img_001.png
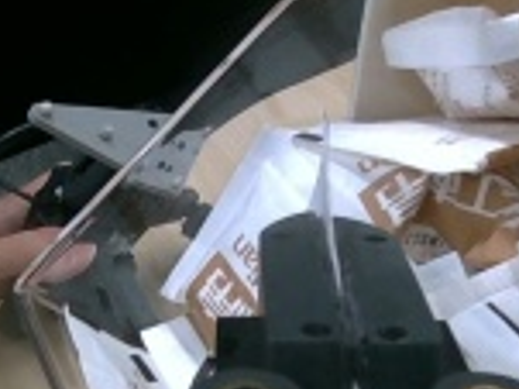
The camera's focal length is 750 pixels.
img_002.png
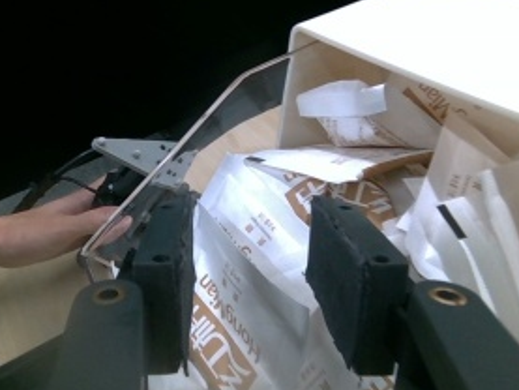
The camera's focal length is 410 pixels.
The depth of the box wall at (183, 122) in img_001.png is 17 cm.
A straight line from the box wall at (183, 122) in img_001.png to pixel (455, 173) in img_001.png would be 6 cm long.
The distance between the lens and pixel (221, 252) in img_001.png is 18 cm.
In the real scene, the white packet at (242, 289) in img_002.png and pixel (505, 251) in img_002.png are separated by 8 cm, point to point.
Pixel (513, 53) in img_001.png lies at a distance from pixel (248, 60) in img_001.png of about 6 cm.
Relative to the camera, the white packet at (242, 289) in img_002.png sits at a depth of 14 cm.
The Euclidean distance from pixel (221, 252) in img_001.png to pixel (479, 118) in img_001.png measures 7 cm.
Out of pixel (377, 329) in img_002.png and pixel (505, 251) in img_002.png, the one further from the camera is pixel (505, 251) in img_002.png.
